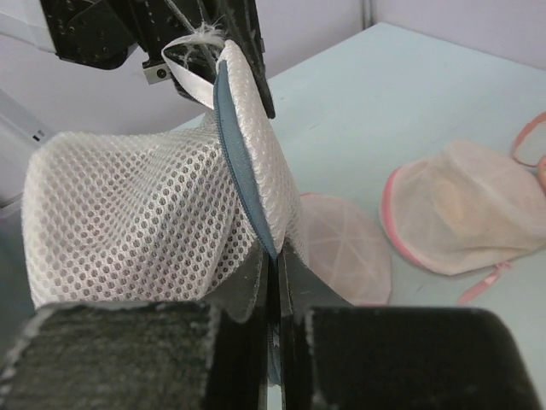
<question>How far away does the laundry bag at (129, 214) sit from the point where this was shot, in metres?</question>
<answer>Depth: 0.143 m.</answer>
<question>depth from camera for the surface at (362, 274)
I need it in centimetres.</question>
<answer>Approximately 37.9 cm.</answer>
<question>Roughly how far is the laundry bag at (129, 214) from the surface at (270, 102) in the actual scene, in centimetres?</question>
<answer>Roughly 8.0 cm.</answer>
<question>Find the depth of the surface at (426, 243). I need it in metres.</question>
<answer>Around 0.397 m.</answer>
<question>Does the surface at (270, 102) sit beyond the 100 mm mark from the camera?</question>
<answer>Yes.</answer>
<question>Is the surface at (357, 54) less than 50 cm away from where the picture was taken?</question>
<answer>No.</answer>
